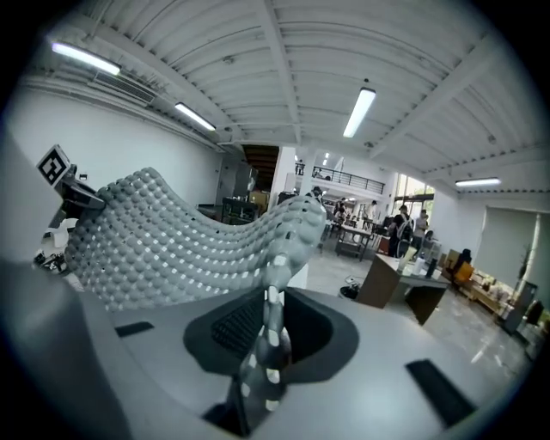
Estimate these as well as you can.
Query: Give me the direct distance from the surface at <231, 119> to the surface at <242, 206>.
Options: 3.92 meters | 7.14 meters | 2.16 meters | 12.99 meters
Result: 2.16 meters
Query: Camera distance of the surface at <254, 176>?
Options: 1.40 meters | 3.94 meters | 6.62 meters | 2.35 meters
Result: 3.94 meters
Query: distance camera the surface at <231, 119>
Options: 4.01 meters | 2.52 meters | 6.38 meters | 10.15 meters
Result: 2.52 meters
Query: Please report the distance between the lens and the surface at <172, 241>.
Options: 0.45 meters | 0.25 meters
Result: 0.25 meters
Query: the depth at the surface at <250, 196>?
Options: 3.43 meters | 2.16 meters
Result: 3.43 meters
